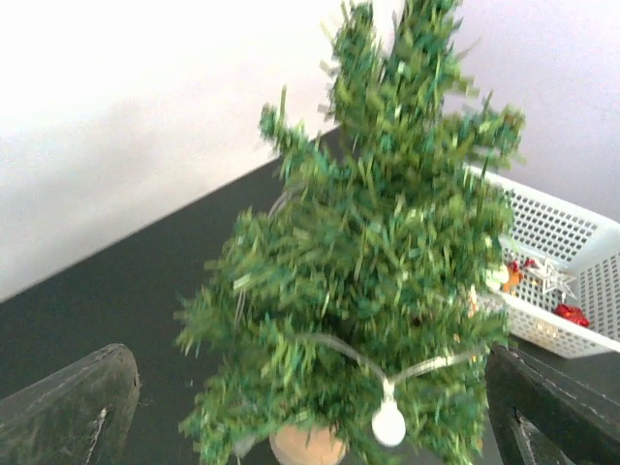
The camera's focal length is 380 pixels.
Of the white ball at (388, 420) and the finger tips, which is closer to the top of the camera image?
The finger tips.

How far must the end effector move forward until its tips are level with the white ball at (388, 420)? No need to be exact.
Roughly 5 centimetres.

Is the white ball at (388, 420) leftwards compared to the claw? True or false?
False.

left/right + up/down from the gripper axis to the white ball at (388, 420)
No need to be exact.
4 centimetres right, then 8 centimetres down.

